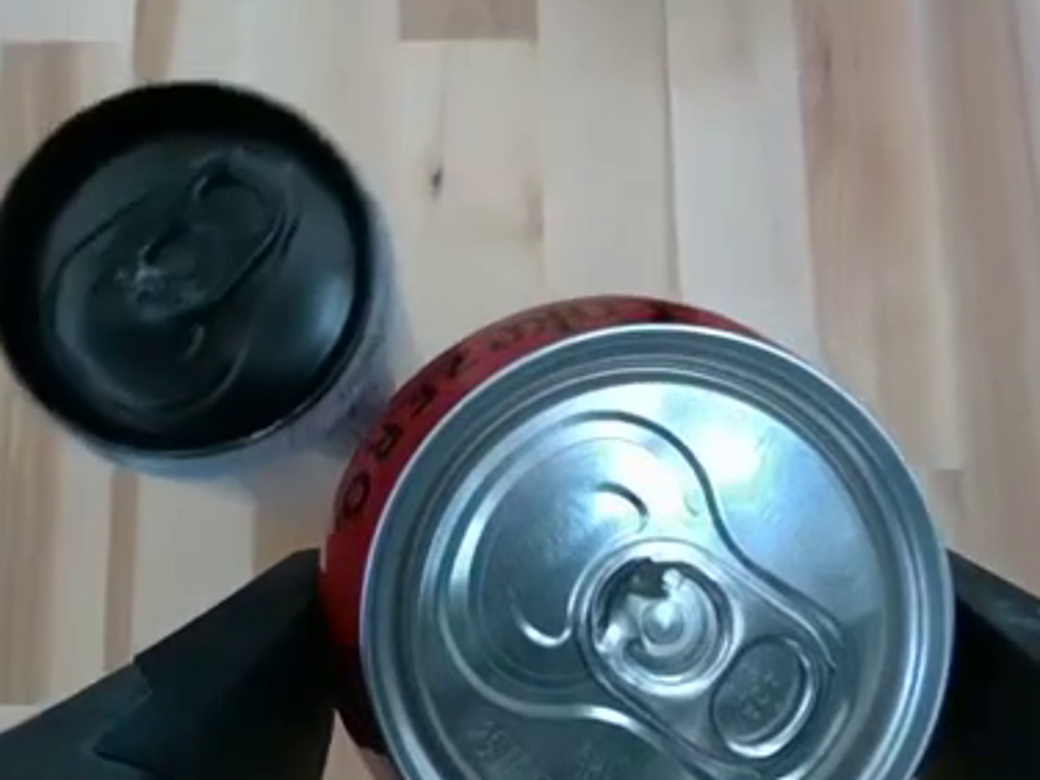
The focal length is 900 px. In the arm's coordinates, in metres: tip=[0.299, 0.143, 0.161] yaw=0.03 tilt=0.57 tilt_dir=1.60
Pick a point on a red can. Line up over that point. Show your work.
Red can: at (637, 601)
Going straight down, the gripper lands at: (589, 592)
Error right in the image ~ 0.003 m
Error up in the image ~ -0.002 m
Image right, in the arm's axes = (cos(yaw), sin(yaw)) = (cos(0.03), sin(0.03)) = (1.000, 0.030)
Image up, in the arm's axes = (-sin(yaw), cos(yaw)) = (-0.030, 1.000)
Move = error right * image right + error up * image up = 0.003 * (1.000, 0.030) + (-0.002) * (-0.030, 1.000) = (0.003, -0.002) m
New position = tip + move = (0.299, 0.143) + (0.003, -0.002) = (0.302, 0.141) m
Distance to move = sqrt(0.003**2 + (-0.002)**2) = 0.004 m
Lined up to begin with (within 0.02 m)? 0.004 < 0.02, so yes
